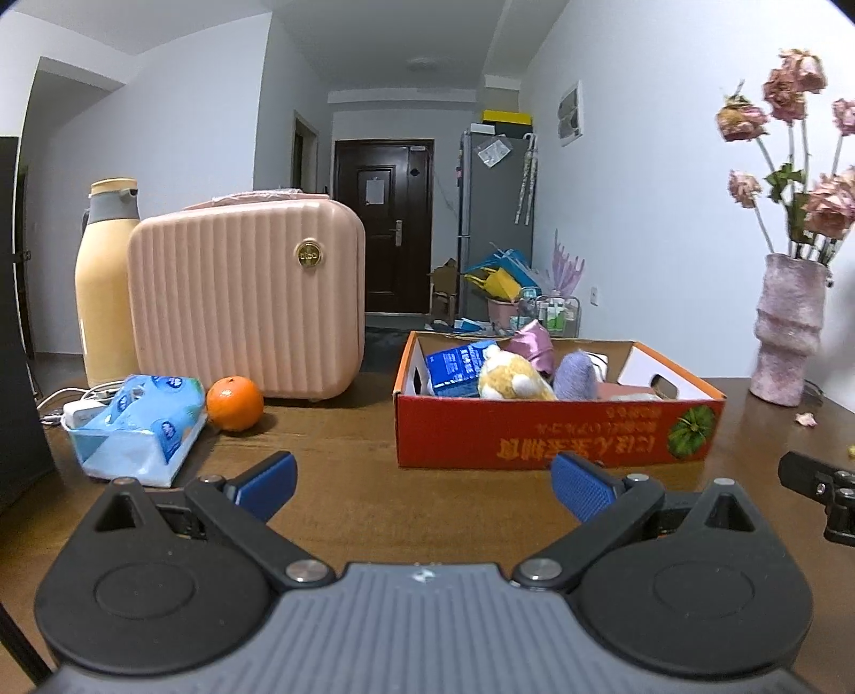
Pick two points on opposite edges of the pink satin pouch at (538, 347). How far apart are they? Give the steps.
Physical size ~ 4.9 cm
Opposite edges: (517, 332), (554, 359)
Apparent size = sqrt((554 - 517)**2 + (359 - 332)**2) = 46 px
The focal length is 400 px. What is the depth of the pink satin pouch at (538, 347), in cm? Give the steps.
Distance = focal length * physical size / apparent size = 400 * 4.9 / 46 = 42.6 cm
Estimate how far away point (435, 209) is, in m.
4.46
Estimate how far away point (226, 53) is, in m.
1.97
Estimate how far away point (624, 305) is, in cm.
149.4
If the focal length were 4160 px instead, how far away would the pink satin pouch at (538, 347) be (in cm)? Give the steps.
Distance = focal length * physical size / apparent size = 4160 * 4.9 / 46 = 443.1 cm
